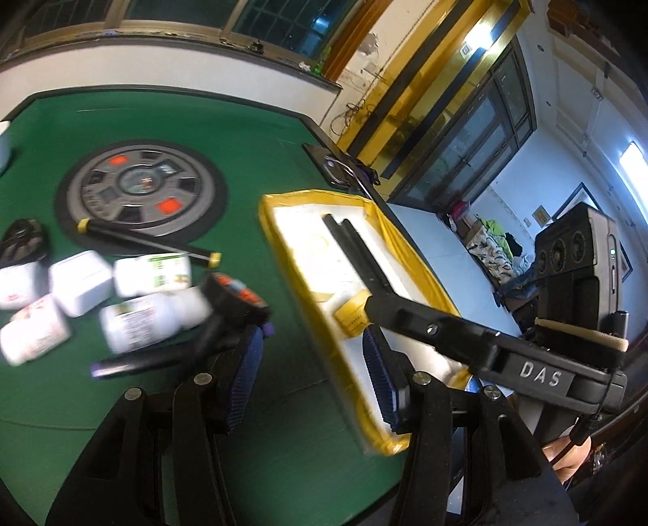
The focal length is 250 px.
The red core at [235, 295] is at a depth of 6.5 inches.
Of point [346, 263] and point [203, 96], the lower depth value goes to point [346, 263].
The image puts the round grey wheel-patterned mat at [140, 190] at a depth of 9.1 inches.
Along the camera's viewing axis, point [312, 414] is 7.2 inches out.
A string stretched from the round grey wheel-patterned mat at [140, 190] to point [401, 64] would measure 67.3 inches.
